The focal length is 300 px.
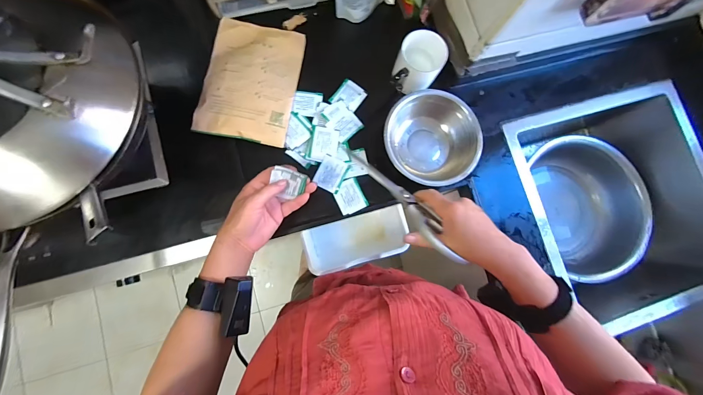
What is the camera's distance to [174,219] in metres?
0.521

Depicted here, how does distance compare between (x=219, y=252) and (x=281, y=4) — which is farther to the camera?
(x=281, y=4)

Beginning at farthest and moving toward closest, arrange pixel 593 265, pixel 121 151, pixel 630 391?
pixel 593 265
pixel 121 151
pixel 630 391

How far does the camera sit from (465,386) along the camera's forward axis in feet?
0.783

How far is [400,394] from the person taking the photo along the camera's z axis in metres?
0.236

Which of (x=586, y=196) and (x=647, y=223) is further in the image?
(x=586, y=196)

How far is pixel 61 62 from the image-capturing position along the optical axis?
0.330 metres

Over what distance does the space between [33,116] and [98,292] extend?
1124 mm

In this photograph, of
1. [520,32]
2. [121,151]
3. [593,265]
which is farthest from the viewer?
[593,265]

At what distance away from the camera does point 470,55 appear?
1.752ft

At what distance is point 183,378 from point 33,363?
1326 millimetres

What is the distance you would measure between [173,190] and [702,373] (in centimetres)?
113.5

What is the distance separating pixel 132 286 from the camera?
47.63 inches

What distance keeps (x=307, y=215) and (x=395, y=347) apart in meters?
0.312

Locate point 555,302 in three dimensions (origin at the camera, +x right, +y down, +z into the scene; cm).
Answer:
(23.8, 12.3, 34.7)

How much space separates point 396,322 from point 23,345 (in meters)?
1.532

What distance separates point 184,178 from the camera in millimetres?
522

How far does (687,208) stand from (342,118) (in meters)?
0.774

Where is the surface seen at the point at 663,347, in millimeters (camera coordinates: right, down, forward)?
(729, 352, 698)

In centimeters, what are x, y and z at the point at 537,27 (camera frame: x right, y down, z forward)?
(30.7, -28.1, 49.1)

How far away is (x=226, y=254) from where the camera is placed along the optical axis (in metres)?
0.403

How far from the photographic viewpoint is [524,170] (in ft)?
1.933

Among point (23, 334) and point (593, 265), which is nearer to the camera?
point (593, 265)
